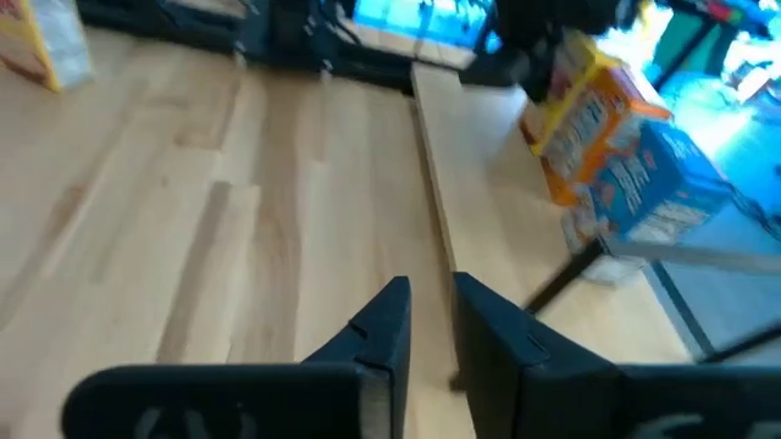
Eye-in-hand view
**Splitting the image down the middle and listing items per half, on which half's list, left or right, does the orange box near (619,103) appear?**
right

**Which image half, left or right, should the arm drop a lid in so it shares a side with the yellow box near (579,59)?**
right

